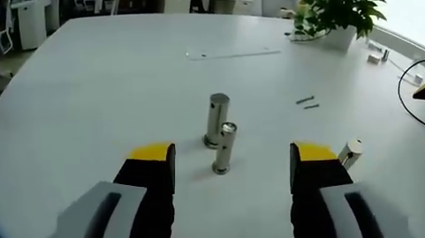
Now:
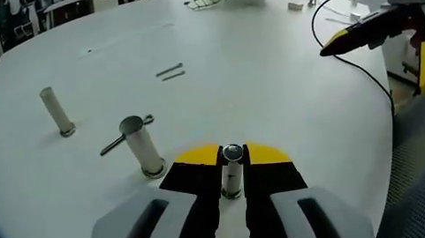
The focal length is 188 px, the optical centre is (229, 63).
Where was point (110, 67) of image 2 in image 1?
[239, 80]
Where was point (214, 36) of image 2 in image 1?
[324, 75]
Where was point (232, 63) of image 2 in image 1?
[349, 104]
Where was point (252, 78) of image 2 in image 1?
[366, 120]
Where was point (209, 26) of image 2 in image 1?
[315, 63]
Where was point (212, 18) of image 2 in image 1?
[313, 56]
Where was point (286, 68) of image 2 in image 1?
[384, 116]
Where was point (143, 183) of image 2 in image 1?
hidden
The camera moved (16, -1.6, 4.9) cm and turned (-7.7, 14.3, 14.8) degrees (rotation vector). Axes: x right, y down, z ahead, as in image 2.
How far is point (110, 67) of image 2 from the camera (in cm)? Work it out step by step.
In image 1: (239, 80)
Lens distortion: too large to triangulate
Depth ≈ 30.6 cm
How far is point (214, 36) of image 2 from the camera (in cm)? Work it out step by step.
In image 1: (324, 75)
Lens distortion: too large to triangulate
Depth ≈ 44.2 cm
